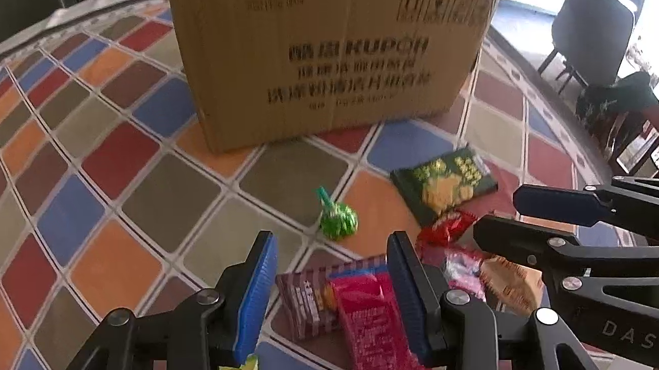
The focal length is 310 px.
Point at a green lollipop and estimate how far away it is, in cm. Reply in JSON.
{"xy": [339, 221], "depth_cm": 19.7}
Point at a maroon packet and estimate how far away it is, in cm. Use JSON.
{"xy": [306, 292], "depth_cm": 18.0}
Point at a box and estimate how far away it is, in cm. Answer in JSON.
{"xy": [306, 27], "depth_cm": 17.2}
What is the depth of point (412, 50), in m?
0.210
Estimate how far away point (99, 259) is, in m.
0.180
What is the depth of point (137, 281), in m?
0.177
